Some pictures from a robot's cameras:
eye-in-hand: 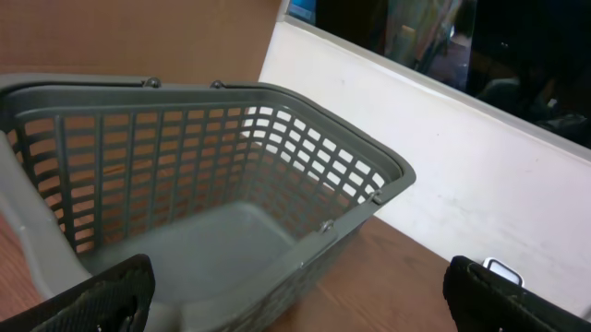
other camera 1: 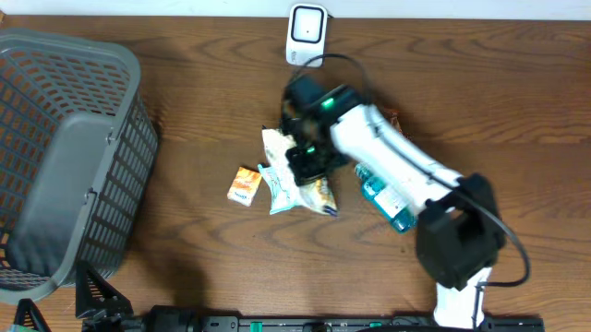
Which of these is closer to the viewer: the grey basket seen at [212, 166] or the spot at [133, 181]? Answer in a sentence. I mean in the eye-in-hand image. Pretty sure it's the spot at [133, 181].
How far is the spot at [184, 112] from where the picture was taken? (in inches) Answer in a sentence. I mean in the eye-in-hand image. It's about 15.6 inches away.
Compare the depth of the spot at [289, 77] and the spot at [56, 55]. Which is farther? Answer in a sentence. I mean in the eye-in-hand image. My answer is the spot at [289, 77].
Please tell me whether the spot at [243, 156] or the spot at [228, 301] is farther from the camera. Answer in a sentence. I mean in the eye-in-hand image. The spot at [243, 156] is farther.
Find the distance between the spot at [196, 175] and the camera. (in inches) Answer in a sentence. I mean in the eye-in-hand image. It's 18.6 inches away.
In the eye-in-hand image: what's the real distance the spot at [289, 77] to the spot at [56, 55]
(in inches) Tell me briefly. Somewhere around 20.9 inches.
